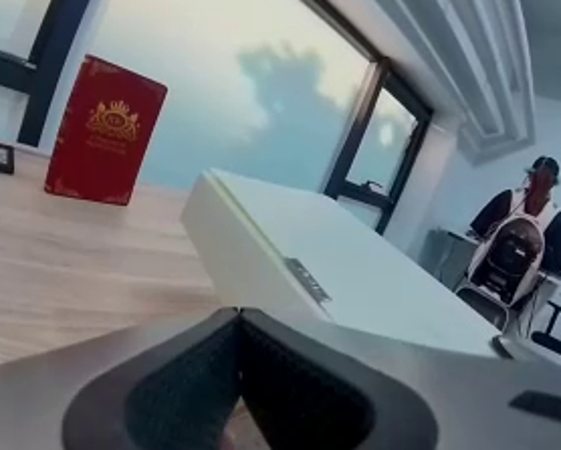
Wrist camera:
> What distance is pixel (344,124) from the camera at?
Around 1874 millimeters
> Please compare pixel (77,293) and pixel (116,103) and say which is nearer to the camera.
Pixel (77,293)
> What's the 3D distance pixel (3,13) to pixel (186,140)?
Around 883 millimeters
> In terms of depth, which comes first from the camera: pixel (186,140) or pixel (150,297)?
Pixel (150,297)
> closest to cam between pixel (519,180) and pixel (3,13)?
Pixel (3,13)
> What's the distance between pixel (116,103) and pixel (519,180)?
Around 3494 millimeters
